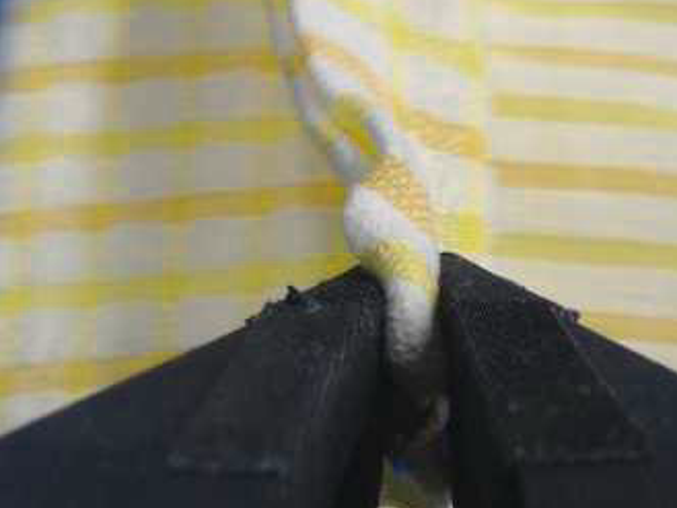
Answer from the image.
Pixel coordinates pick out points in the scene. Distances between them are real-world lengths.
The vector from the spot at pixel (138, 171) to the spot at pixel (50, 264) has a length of 2 centimeters.
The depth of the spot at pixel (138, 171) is 23 centimeters.
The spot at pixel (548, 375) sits 11 centimeters from the camera.
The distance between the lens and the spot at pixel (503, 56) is 24 centimeters.
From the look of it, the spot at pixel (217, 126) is 23 centimeters from the camera.
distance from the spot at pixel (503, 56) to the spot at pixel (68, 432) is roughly 16 centimeters
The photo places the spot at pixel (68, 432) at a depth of 10 centimeters.
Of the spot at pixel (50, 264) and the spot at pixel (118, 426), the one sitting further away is the spot at pixel (50, 264).
